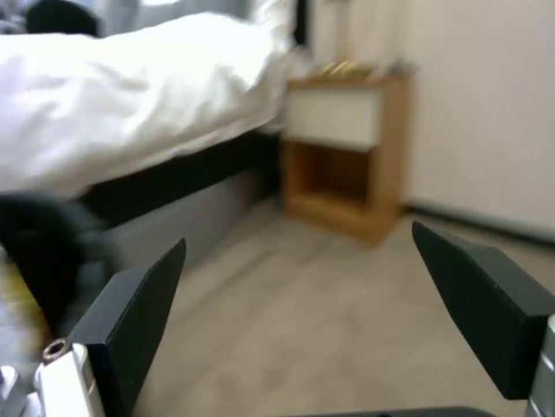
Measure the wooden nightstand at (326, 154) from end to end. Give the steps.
Real size ≈ 46.9 cm
Edges: (283, 152), (405, 160)
Apparent size = √((405 − 283)² + (160 − 152)²) = 122 px
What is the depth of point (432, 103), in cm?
106.9
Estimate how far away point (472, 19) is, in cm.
93.9
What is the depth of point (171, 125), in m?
0.78
